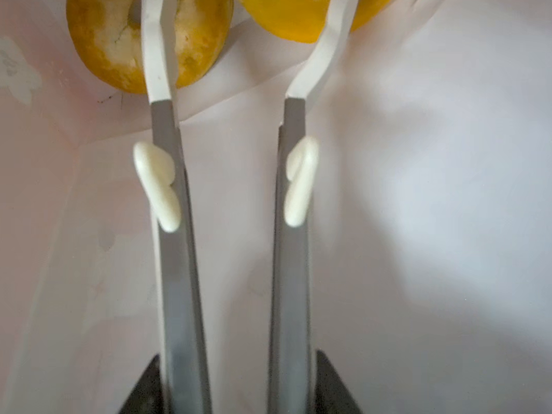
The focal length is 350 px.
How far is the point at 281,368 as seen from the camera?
8.2cm

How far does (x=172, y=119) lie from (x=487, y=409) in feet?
0.458

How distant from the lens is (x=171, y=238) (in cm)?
8.8

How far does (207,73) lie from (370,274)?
0.459 ft

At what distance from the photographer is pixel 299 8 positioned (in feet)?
0.560

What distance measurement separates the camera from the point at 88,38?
17.6 cm

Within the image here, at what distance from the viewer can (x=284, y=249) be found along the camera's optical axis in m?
0.091

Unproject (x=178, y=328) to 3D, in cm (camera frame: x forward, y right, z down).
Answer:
(8.2, -2.3, 2.6)

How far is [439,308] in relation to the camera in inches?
5.77

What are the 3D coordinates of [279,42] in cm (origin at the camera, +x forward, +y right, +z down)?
(19.7, 0.1, -9.0)

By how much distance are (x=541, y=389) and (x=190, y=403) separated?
121 mm

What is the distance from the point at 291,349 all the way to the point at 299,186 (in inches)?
1.46

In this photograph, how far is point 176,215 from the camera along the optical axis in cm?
8.8

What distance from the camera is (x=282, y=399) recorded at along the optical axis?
8.0 centimetres

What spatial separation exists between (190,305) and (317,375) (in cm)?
3.2

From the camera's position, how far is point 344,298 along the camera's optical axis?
15.5 cm

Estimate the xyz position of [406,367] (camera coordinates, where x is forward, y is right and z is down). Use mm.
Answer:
(144, 47, 55)

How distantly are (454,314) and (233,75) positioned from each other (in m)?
0.153
